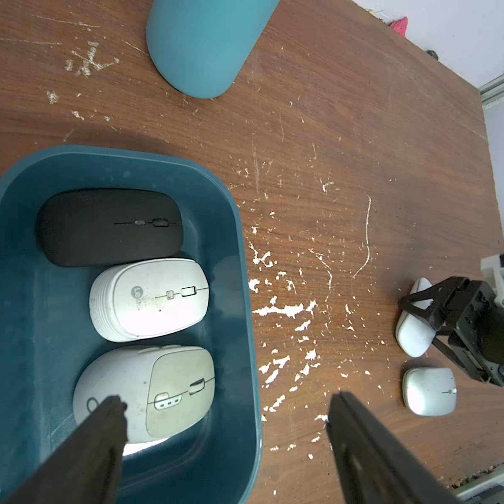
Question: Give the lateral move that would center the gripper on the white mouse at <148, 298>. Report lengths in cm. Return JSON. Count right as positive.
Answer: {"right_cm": -5.6}

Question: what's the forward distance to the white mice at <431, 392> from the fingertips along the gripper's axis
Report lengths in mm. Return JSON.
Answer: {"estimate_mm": 188}

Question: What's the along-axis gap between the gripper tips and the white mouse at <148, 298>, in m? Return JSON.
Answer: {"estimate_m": 0.113}

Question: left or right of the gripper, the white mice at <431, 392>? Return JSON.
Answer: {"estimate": "right"}

